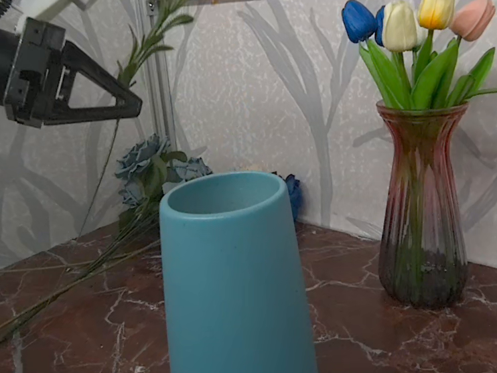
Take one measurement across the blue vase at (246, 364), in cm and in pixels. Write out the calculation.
Actual size: about 8.2 cm
Endpoints: (170, 372), (314, 357)
Size in the image = sqrt((314 - 170)^2 + (372 - 357)^2) = 145 px
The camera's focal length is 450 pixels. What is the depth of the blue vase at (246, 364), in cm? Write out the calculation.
Distance = focal length * actual size / size in the image = 450 * 8.2 / 145 = 25.4 cm
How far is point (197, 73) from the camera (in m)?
0.900
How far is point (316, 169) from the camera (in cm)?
78.4
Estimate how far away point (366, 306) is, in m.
0.531
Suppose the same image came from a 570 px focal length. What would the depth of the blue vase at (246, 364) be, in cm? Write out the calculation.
Distance = focal length * actual size / size in the image = 570 * 8.2 / 145 = 32.2 cm
